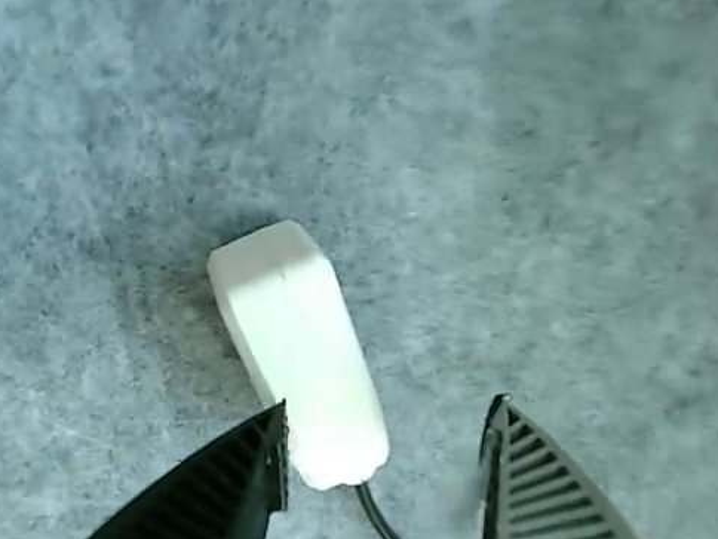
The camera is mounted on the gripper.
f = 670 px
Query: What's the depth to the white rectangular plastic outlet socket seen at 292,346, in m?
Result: The range from the camera to the white rectangular plastic outlet socket seen at 292,346 is 0.124 metres.
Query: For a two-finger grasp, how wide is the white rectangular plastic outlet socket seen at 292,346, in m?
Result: The breadth of the white rectangular plastic outlet socket seen at 292,346 is about 0.023 metres.
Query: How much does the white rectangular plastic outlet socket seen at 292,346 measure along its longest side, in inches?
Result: Measured end to end, the white rectangular plastic outlet socket seen at 292,346 is approximately 2.2 inches.
